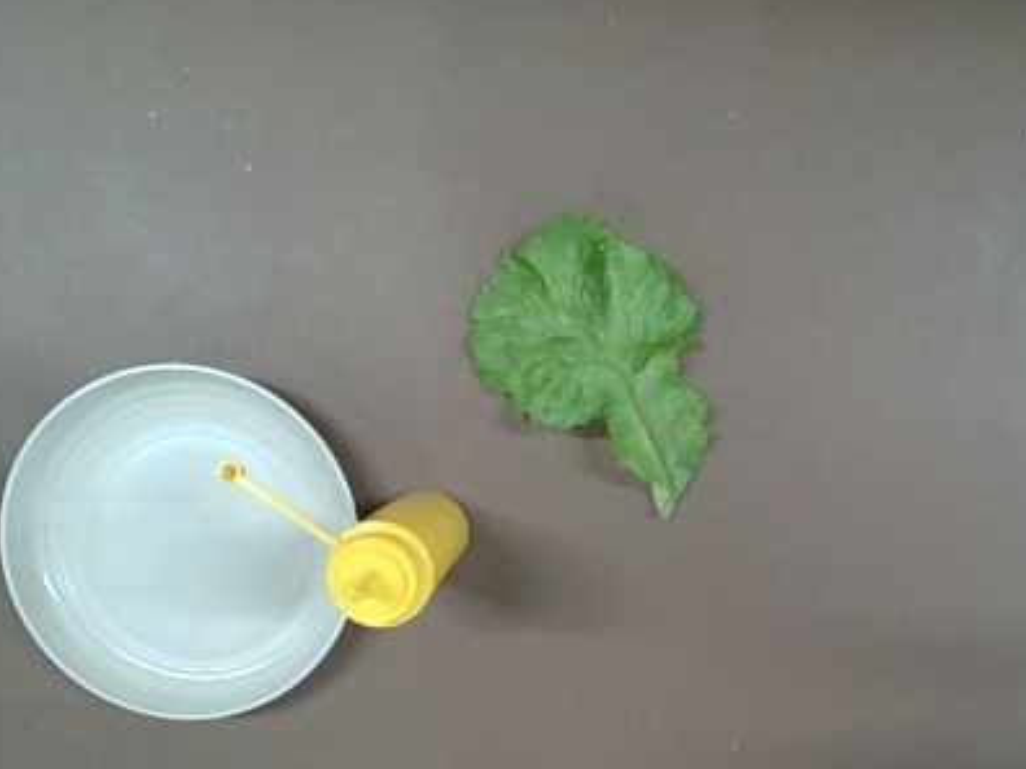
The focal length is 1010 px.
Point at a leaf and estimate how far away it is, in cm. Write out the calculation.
Pixel: (584, 322)
Edge pixels: (498, 269), (706, 419)
Size in pixels = √((706 - 498)² + (419 - 269)²) = 256 px
Actual size ≈ 14.2 cm
Depth = focal length · actual size / size in pixels = 1010 · 14.2 / 256 = 56.0 cm
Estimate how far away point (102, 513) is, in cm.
56.5
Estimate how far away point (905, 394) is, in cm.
57.3
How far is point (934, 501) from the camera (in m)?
0.581
